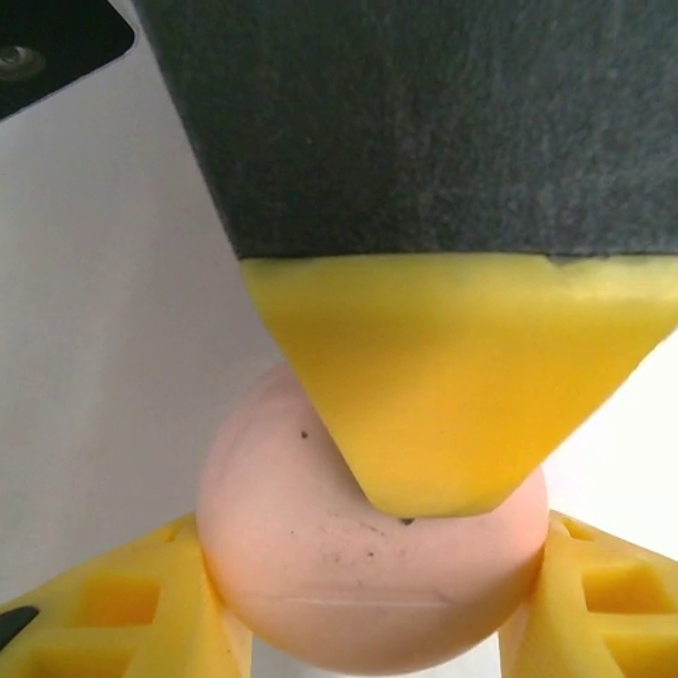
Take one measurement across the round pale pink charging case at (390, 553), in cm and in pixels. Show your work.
Real size ~ 4.6 cm
Edges: (203, 476), (518, 606)
Apparent size = sqrt((518 - 203)**2 + (606 - 476)**2) = 341 px
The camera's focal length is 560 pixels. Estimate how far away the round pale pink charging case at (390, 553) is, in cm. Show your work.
Distance = focal length * real size / apparent size = 560 * 4.6 / 341 = 7.6 cm
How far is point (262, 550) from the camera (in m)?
0.070
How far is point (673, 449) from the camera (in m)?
0.165
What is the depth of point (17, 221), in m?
0.179
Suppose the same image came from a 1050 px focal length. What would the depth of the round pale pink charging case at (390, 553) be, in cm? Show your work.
Distance = focal length * real size / apparent size = 1050 * 4.6 / 341 = 14.2 cm
